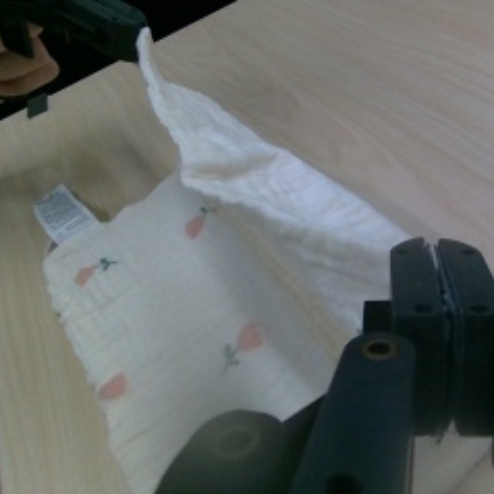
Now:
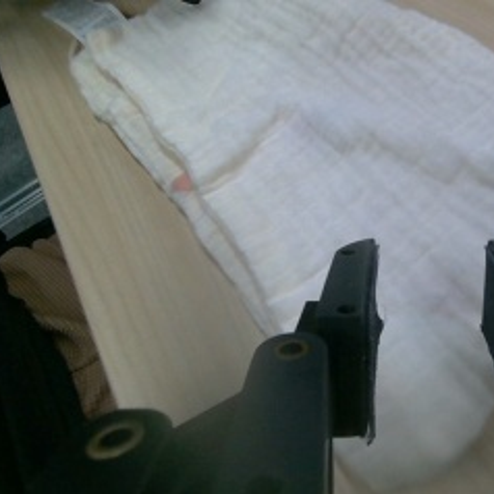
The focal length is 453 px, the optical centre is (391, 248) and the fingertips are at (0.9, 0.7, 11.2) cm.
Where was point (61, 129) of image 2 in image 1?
[21, 328]
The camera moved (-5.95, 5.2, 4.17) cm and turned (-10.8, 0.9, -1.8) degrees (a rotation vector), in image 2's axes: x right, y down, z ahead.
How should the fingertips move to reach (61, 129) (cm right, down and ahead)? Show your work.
In image 1: (21, 328)
Lens distortion: small
Corrected for the turn = (21, 328) rotated by (10.8, -0.9, 1.8) degrees = (13, 231)
Disparity in y = 231 - 129 = 102 px
Pixels from centre = 231 - 248 = -17 px
Depth = (focal length · move down - pixels from centre · move ahead) / disparity = (453 · 5.2 - (-17) · 4.17) / 102 = (2355.6 - (-70.89)) / 102 = 2426.49 / 102 = 23.8 cm
Right of the camera ≈ -17.6 cm
Down from the camera ≈ -6.3 cm
From the fingertips = (right, down, depth) - fingertips = (-17.6, -6.3, 23.8) - (0.9, 0.7, 11.2) = (-18.5, -7.0, 12.6) cm
Between the fingers? no
